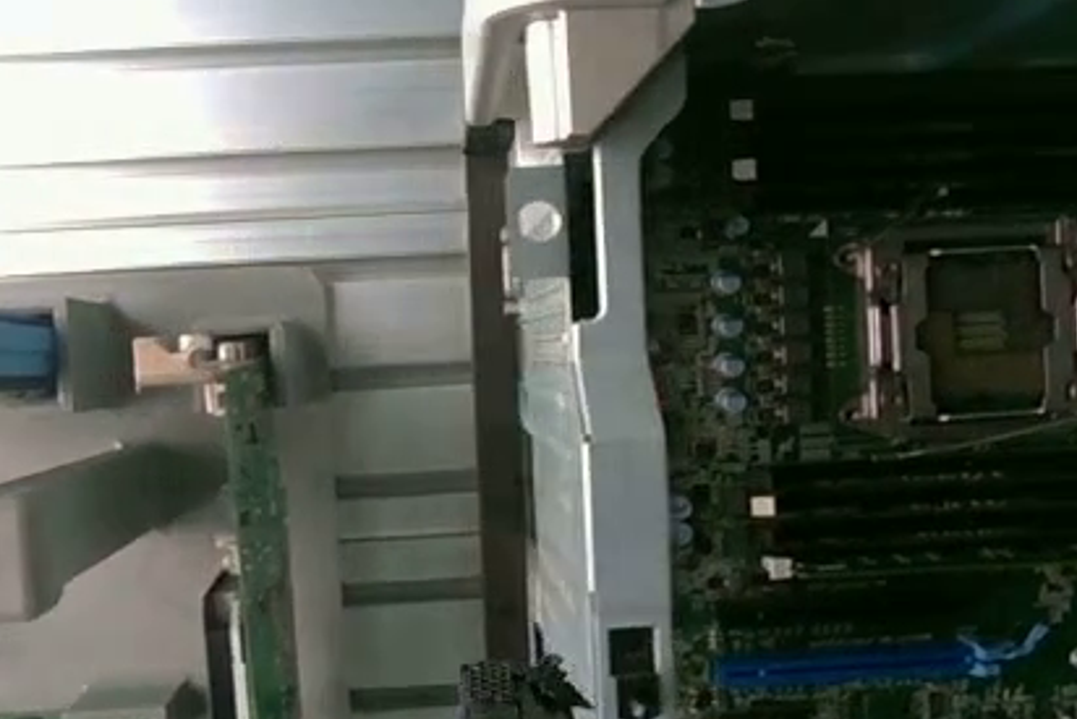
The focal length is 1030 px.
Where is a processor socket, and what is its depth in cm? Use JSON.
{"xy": [978, 312], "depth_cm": 36.3}
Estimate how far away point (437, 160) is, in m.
0.38
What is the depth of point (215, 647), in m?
0.30
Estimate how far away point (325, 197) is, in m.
0.38
